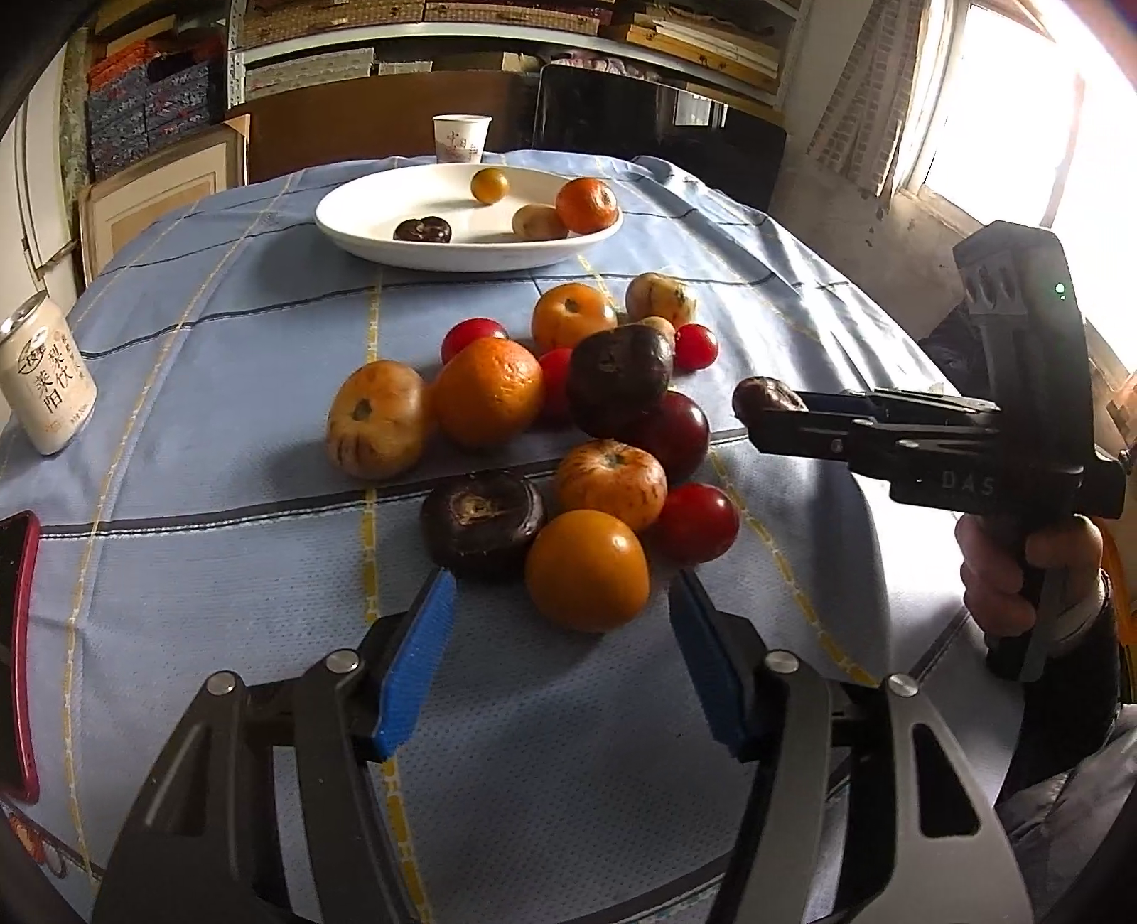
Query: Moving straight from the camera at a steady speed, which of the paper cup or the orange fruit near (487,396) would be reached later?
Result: The paper cup
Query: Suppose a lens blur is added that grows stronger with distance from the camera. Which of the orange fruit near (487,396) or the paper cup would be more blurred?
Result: The paper cup
